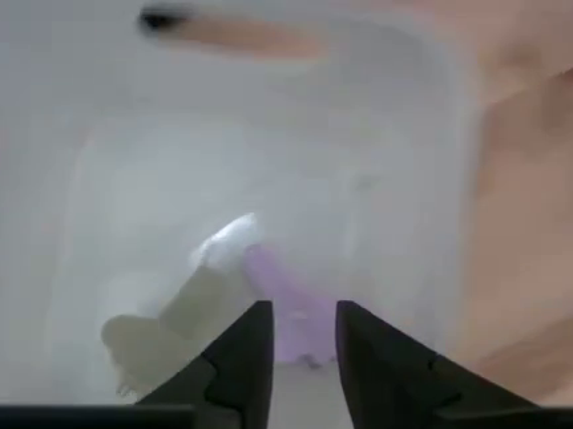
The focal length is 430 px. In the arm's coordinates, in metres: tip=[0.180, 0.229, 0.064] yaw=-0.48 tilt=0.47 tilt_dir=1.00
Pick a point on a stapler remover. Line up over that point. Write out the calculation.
Stapler remover: pixel (271, 271)
Going straight down, the gripper lands at: (283, 309)
Offset right in the image ~ -0.005 m
Offset up in the image ~ 0.016 m
Image right, in the arm's axes = (cos(yaw), sin(yaw)) = (cos(-0.48), sin(-0.48)) = (0.887, -0.462)
Image up, in the arm's axes = (-sin(yaw), cos(yaw)) = (0.462, 0.887)
Move = offset right * image right + offset up * image up = -0.005 * (0.887, -0.462) + 0.016 * (0.462, 0.887) = (0.003, 0.017) m
New position = tip + move = (0.180, 0.229) + (0.003, 0.017) = (0.183, 0.246) m
Length of the move = sqrt(0.003**2 + 0.017**2) = 0.017 m
Lined up before moving (within 0.02 m)? 0.017 < 0.02, so yes
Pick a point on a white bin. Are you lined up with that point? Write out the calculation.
White bin: pixel (40, 267)
Going straight down, the gripper lands at: (283, 309)
Offset right in the image ~ -0.100 m
Offset up in the image ~ 0.018 m
Image right, in the arm's axes = (cos(yaw), sin(yaw)) = (cos(-0.48), sin(-0.48)) = (0.887, -0.462)
Image up, in the arm's axes = (-sin(yaw), cos(yaw)) = (0.462, 0.887)
Move = offset right * image right + offset up * image up = -0.100 * (0.887, -0.462) + 0.018 * (0.462, 0.887) = (-0.080, 0.062) m
New position = tip + move = (0.180, 0.229) + (-0.080, 0.062) = (0.100, 0.291) m
Length of the move = sqrt((-0.080)**2 + 0.062**2) = 0.101 m
Lined up (within 0.02 m)? 0.101 >= 0.02, so no
